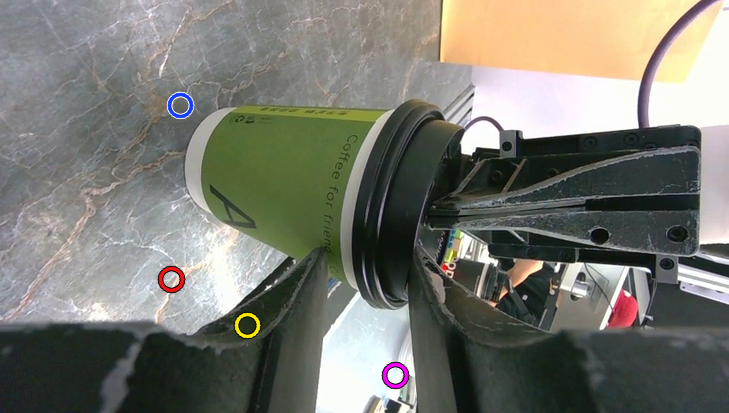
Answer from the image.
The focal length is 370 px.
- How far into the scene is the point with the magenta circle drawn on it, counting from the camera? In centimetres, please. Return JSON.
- {"answer_cm": 71.5}
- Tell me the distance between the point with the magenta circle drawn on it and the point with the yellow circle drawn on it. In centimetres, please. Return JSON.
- {"answer_cm": 71.2}
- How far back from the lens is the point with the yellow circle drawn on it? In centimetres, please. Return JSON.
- {"answer_cm": 7.4}
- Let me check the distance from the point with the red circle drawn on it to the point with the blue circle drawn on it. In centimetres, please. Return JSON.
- {"answer_cm": 8.8}
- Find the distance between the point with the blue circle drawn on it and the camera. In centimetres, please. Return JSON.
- {"answer_cm": 17.1}
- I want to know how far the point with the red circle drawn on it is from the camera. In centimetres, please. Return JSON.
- {"answer_cm": 19.0}
